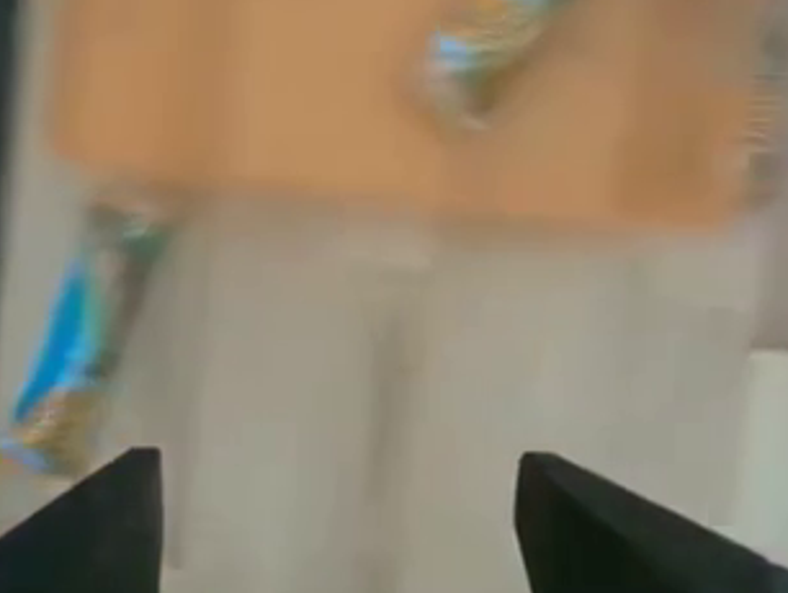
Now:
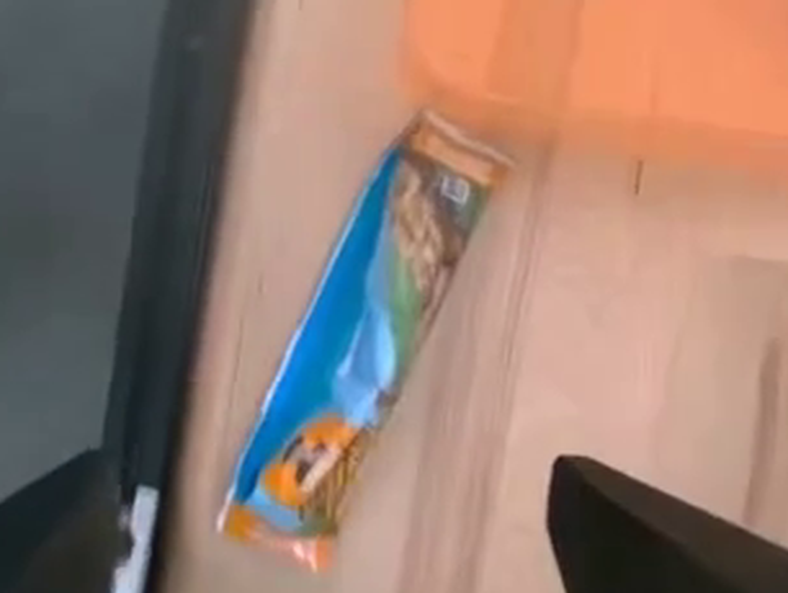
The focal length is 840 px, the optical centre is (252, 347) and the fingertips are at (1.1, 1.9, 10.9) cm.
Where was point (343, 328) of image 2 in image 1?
[69, 329]
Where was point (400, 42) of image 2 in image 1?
[67, 138]
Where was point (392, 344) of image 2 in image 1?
[97, 336]
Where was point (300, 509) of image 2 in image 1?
[37, 448]
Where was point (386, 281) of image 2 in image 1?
[91, 294]
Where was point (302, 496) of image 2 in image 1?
[37, 439]
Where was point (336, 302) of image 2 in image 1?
[63, 313]
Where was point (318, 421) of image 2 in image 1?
[53, 390]
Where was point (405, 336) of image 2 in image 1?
[108, 331]
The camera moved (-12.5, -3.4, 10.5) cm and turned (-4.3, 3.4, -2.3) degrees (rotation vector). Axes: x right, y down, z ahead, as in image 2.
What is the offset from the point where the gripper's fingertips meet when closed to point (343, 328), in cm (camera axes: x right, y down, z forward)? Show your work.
Same point in image 1: (69, 329)
Lens distortion: small
Without the rotation = (69, 329) rotated by (4.3, -3.4, 2.3) degrees = (17, 256)
Disparity in x = 17 - 343 = -326 px
Pixels from centre = 17 - 252 = -235 px
Depth = (focal length × move right - pixels from centre × move ahead) / disparity = (840 × (-12.5) - (-235) × 10.5) / (-326) = (-10500 - (-2467.5)) / (-326) = -8032.5 / (-326) = 24.6 cm
Right of the camera = (x - centre x) × depth / focal length = (343 - 252) × 24.6 / 840 = 2.7 cm
Down from the camera = (y - centre y) × depth / focal length = (328 - 347) × 24.6 / 840 = -0.6 cm
Offset = (right, down, depth) - fingertips = (2.7, -0.6, 24.6) - (1.1, 1.9, 10.9) = (1.6, -2.5, 13.7) cm
Between the fingers? no
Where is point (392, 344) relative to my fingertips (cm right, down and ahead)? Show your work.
Same point in image 1: (97, 336)
Lens distortion: small
Without the rotation = (97, 336) rotated by (4.3, -3.4, 2.3) degrees = (46, 265)
Disparity in x = 46 - 392 = -346 px
Pixels from centre = 46 - 252 = -206 px
Depth = (focal length × move right - pixels from centre × move ahead) / disparity = (840 × (-12.5) - (-206) × 10.5) / (-346) = (-10500 - (-2163)) / (-346) = -8337 / (-346) = 24.1 cm
Right of the camera = (x - centre x) × depth / focal length = (392 - 252) × 24.1 / 840 = 4.0 cm
Down from the camera = (y - centre y) × depth / focal length = (344 - 347) × 24.1 / 840 = -0.1 cm
Offset = (right, down, depth) - fingertips = (4.0, -0.1, 24.1) - (1.1, 1.9, 10.9) = (2.9, -2.0, 13.2) cm
Between the fingers? no
